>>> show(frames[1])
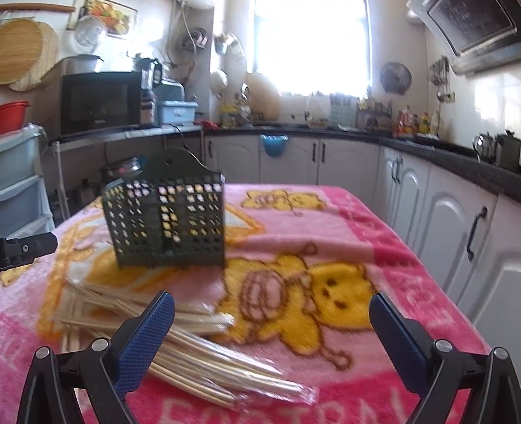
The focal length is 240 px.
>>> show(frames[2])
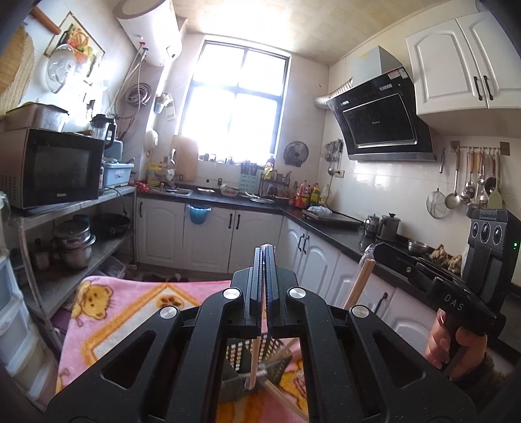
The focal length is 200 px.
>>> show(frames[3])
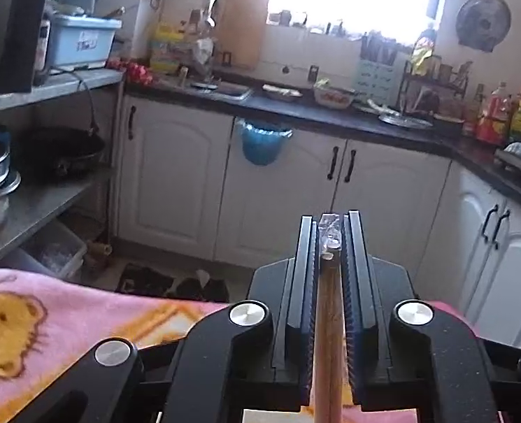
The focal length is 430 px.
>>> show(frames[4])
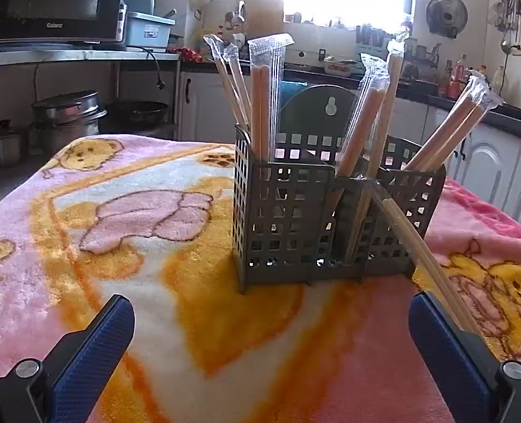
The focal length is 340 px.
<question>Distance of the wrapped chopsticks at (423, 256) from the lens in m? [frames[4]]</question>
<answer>0.2 m</answer>
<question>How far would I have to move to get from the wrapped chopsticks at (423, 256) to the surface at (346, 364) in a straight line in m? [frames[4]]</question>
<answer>0.1 m</answer>
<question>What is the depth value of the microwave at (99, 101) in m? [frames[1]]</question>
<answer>0.8 m</answer>
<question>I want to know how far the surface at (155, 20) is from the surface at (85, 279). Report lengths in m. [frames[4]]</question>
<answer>1.4 m</answer>
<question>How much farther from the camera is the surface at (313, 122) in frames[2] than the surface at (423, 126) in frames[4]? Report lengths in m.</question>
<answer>0.7 m</answer>
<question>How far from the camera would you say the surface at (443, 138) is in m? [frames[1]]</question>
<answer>1.3 m</answer>
